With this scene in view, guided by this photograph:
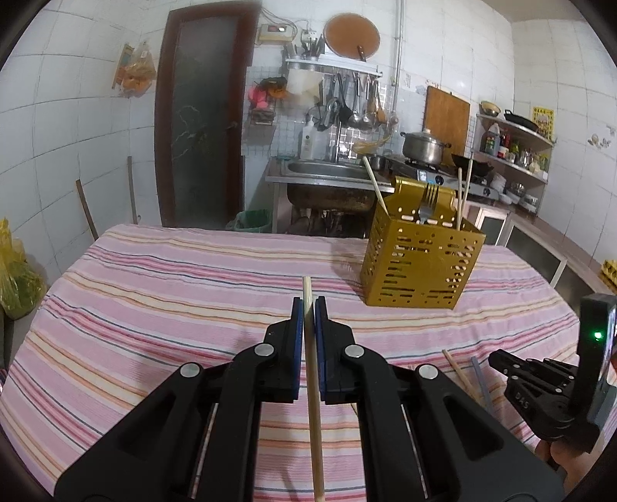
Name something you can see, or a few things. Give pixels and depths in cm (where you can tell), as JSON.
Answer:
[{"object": "fork", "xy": [426, 204], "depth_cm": 31.3}, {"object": "yellow bag", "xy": [15, 278]}, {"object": "wooden chopstick", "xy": [312, 386], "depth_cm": 9.9}, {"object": "steel sink", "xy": [328, 170]}, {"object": "pot", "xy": [424, 148], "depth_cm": 109.5}, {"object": "gold perforated utensil holder", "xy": [420, 263], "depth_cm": 28.0}]

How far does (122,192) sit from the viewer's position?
1.238 meters

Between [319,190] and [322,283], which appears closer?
[322,283]

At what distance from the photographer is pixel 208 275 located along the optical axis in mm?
322

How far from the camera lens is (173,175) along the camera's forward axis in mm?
1407

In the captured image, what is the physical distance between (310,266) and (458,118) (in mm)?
1802

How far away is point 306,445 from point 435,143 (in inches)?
53.39

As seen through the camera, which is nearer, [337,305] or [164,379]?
[164,379]

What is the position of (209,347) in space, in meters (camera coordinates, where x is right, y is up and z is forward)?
(-0.104, -0.107, 0.220)

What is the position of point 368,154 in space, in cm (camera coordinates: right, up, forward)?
(38.3, 58.3, 141.4)

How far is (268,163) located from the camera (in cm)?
143.4

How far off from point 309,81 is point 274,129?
377mm

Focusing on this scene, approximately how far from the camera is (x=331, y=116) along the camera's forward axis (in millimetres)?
1210

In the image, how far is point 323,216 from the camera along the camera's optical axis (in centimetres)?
141.6

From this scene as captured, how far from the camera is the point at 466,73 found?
1188 millimetres

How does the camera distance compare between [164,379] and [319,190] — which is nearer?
[164,379]

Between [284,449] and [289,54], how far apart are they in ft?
5.200

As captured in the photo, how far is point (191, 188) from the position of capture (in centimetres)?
147.5
